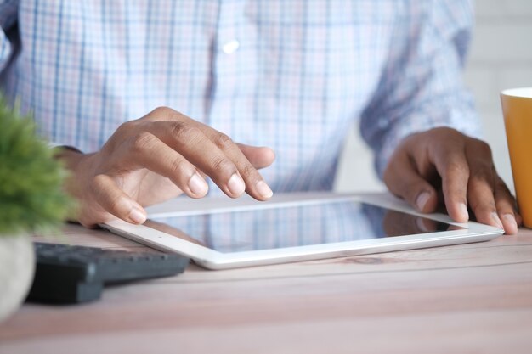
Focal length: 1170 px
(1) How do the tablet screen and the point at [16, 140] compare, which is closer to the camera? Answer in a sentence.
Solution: The point at [16, 140] is the nearer one.
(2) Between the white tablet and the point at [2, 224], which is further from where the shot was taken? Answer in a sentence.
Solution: I think the white tablet.
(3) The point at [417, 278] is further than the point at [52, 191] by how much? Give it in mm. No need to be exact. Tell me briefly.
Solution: Roughly 121 millimeters farther from the camera.
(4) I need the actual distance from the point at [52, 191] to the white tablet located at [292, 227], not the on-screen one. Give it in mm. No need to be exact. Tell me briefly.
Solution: Roughly 282 millimeters.
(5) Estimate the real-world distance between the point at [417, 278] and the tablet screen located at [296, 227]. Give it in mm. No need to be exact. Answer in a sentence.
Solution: It's about 150 millimeters.
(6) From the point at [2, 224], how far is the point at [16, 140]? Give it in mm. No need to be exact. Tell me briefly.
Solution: ~41 millimeters
